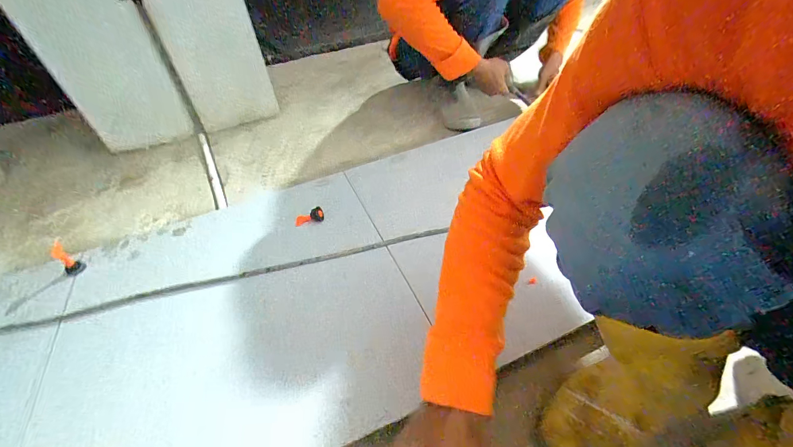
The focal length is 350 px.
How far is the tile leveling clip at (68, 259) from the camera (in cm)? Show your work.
Edges: (53, 242), (85, 269)
Physical span ≈ 8.7 cm
Span in pixels = √((85 − 53)² + (269 − 242)²) = 42 px
Distance = focal length × physical span / span in pixels = 350 × 8.7 / 42 = 72.5 cm
